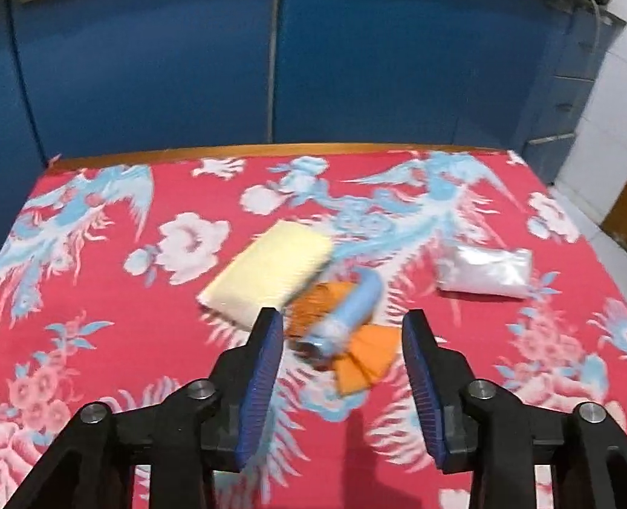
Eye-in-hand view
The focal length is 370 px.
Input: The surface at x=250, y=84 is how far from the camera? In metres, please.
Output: 0.529 metres
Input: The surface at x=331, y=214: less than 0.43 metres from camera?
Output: yes
